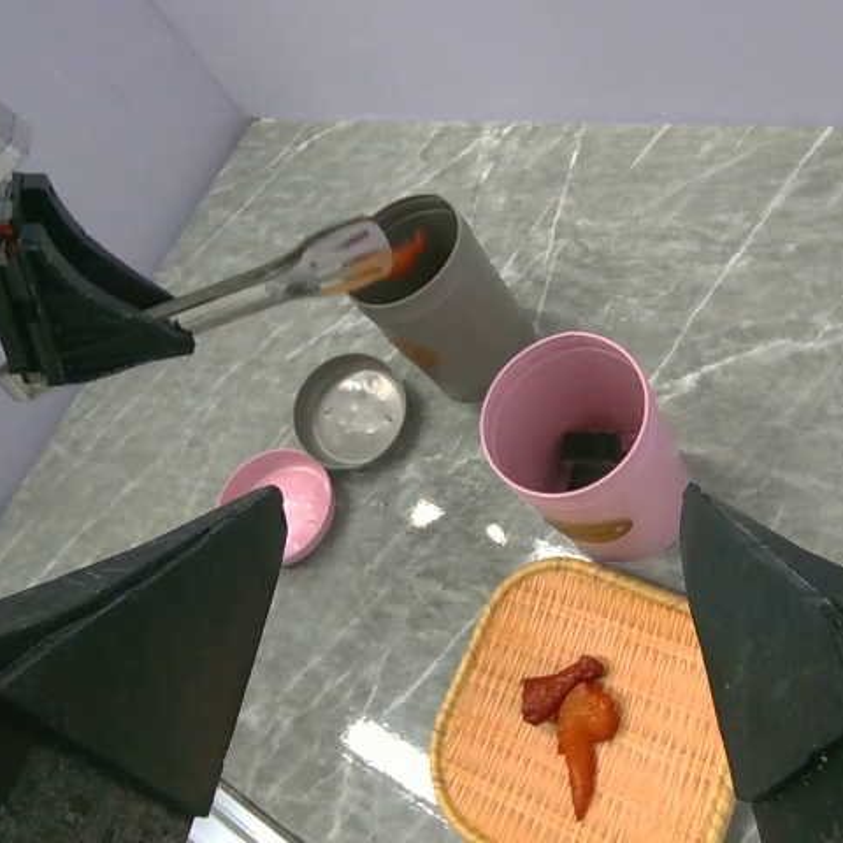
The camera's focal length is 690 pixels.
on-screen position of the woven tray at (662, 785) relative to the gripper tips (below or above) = below
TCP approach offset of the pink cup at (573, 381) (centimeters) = 23.9
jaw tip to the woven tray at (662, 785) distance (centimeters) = 36.5
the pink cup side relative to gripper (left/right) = right
